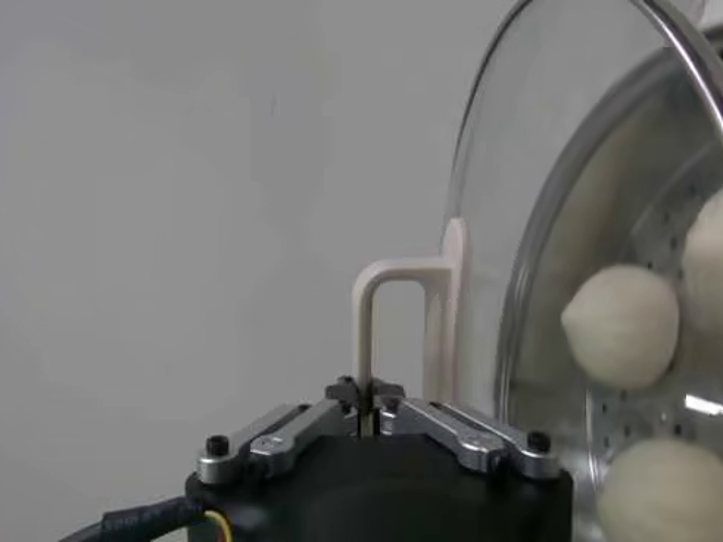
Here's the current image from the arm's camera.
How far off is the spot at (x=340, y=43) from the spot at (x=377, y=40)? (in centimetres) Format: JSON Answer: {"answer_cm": 3.9}
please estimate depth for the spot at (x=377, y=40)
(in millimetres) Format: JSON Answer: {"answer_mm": 518}
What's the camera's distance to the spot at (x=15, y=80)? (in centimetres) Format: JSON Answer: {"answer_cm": 50.9}
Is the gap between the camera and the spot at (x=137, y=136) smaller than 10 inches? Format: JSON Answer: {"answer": false}
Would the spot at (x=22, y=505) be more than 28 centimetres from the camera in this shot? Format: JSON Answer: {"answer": true}
